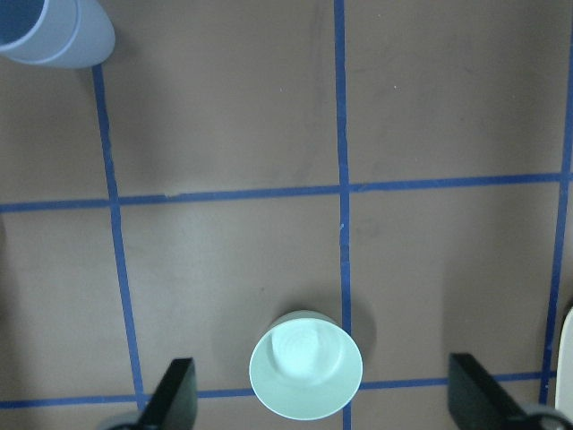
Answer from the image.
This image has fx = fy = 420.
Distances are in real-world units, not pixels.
| Euclidean distance point <43, 116> to point <97, 403> | 0.332 metres |
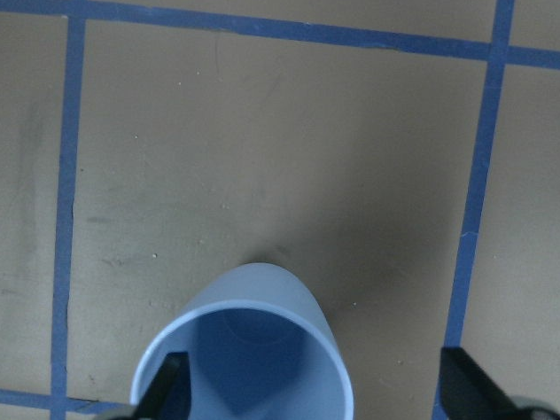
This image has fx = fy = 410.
| Euclidean distance point <250, 100> to point <380, 182> | 0.087 metres |
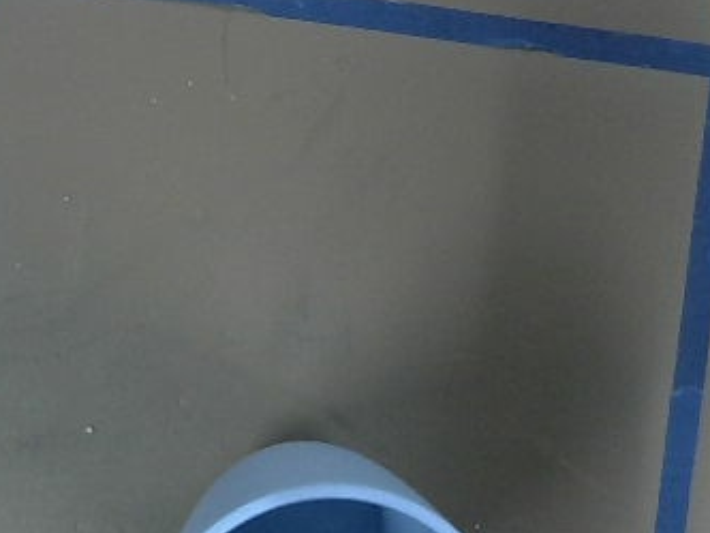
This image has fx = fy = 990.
| Euclidean distance point <550, 93> to point <465, 285> | 0.065 metres |
